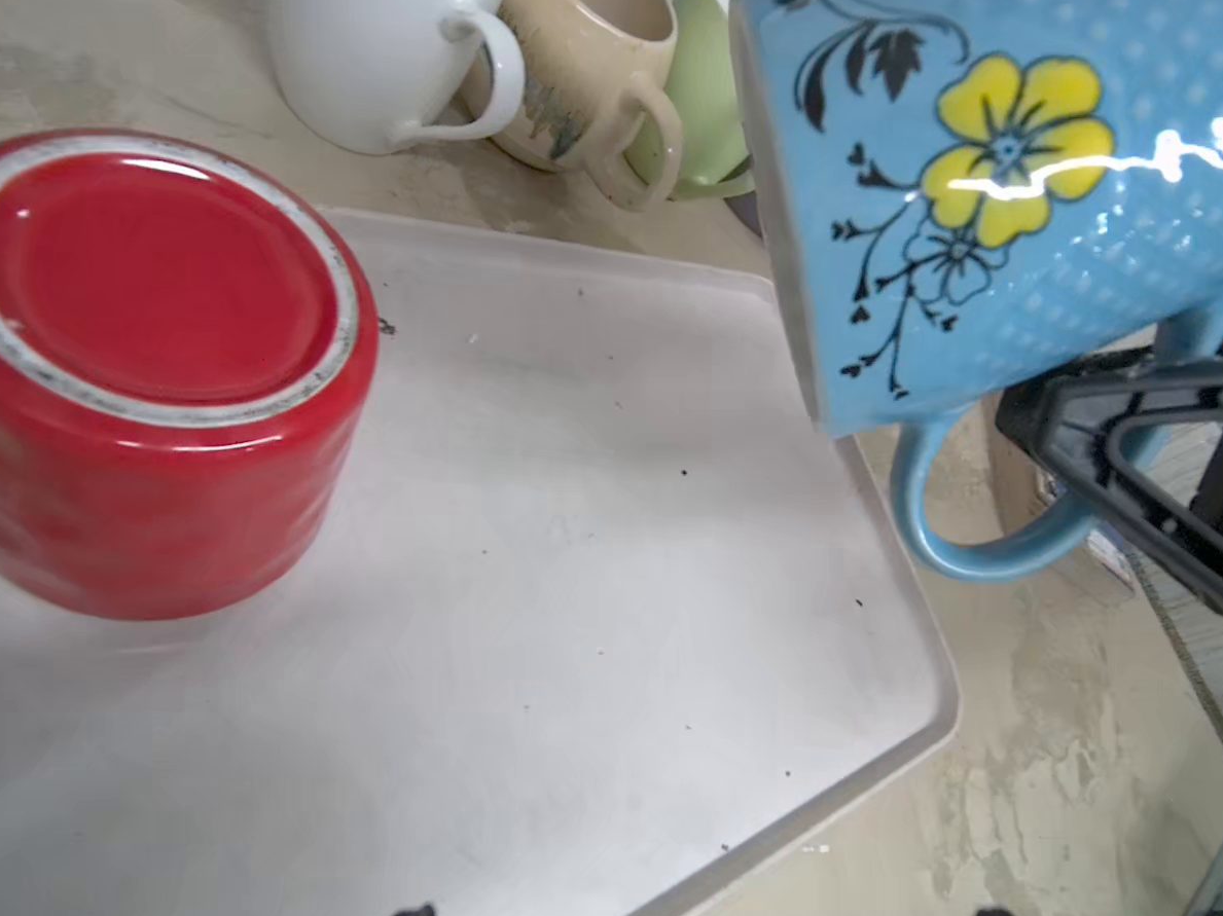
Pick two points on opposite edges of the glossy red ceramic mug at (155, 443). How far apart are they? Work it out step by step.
True span ≈ 10.4 cm
Endpoints: (113, 131), (178, 615)
Span in the image = √((178 − 113)² + (615 − 131)²) = 488 px
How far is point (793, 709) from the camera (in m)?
0.295
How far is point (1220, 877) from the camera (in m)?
0.457
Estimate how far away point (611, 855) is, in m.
0.226
